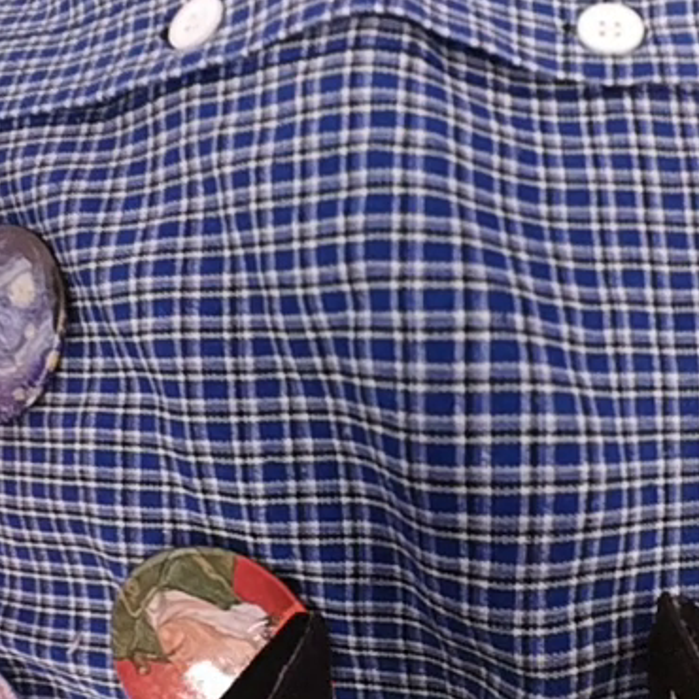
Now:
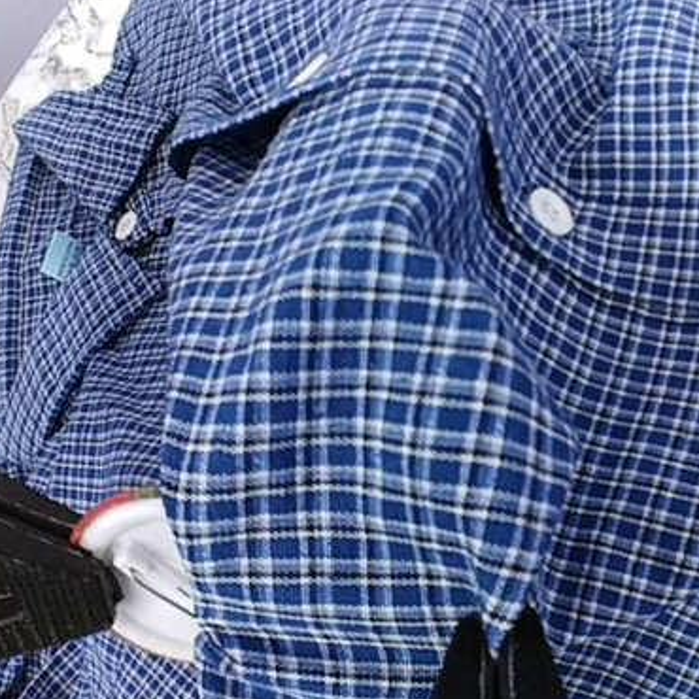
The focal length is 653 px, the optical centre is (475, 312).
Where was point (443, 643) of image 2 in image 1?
moved
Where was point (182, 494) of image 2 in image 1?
moved
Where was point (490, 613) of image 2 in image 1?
moved
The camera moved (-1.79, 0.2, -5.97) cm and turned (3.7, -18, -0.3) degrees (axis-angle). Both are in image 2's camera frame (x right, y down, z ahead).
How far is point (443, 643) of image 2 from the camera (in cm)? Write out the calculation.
Same point in image 1: it moved, so can't triangulate
Depth by eye ≈ 9.5 cm
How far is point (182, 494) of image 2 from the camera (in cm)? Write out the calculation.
Same point in image 1: it moved, so can't triangulate
Depth by eye ≈ 8.9 cm
